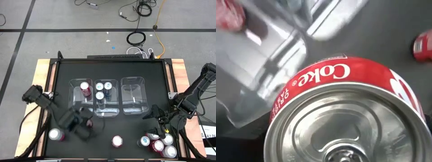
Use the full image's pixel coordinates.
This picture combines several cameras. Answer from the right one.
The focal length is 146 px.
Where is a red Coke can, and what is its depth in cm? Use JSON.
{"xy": [331, 85], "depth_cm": 6.0}
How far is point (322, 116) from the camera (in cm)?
7.0
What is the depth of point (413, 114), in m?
0.062
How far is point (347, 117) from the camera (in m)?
0.069
